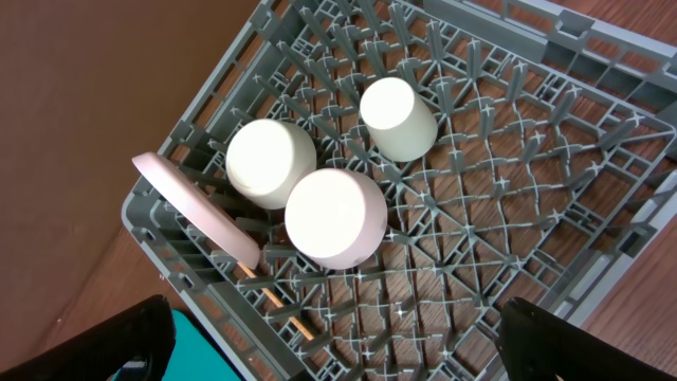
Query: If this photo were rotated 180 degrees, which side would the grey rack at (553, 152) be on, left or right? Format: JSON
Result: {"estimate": "left"}
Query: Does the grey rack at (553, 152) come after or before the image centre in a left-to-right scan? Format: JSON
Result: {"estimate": "after"}
